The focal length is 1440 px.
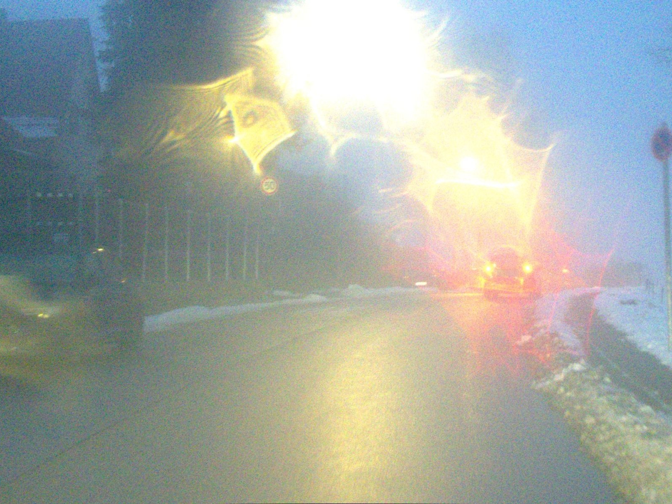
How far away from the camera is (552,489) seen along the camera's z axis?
8.58m

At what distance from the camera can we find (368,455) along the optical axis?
1007 centimetres

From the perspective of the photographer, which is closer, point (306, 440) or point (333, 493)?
point (333, 493)

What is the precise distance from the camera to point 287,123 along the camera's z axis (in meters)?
44.9

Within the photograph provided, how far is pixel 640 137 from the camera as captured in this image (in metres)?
17.0

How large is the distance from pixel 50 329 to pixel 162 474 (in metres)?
7.57

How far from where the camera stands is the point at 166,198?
4258cm

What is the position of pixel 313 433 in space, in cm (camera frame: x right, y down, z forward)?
(-17, 141, 1126)

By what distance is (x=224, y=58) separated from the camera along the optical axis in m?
43.5

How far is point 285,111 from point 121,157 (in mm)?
5177

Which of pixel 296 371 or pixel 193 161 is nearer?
pixel 296 371

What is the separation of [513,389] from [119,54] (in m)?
31.6

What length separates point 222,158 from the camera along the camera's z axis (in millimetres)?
42496

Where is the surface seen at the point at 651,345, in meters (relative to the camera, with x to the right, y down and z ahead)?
(4.20, 1.23, 19.17)

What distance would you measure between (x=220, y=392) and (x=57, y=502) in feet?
20.5

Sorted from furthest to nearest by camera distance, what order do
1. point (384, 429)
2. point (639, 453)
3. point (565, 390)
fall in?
point (565, 390) > point (384, 429) > point (639, 453)

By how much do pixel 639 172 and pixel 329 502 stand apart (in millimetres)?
9878

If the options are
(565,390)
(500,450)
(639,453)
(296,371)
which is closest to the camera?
(639,453)

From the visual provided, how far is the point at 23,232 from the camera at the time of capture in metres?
29.2

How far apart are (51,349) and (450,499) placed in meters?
8.66

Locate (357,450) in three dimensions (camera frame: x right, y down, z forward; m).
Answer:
(0.15, 1.41, 10.32)

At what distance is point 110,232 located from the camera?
30.2 meters
